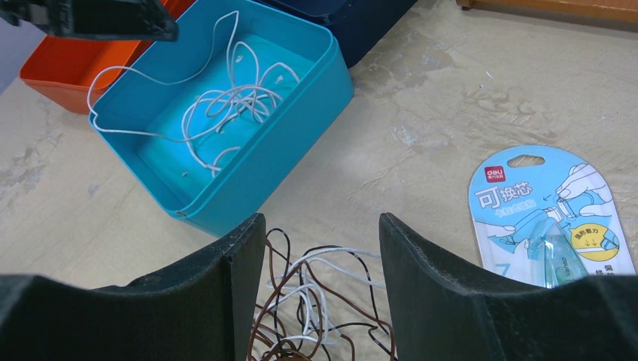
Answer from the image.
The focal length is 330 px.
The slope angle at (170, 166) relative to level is 1 deg.
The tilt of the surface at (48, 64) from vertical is 5 deg.
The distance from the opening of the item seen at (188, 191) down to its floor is 5.5cm.
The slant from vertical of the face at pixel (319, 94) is 1 deg.
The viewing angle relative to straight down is 32 deg.
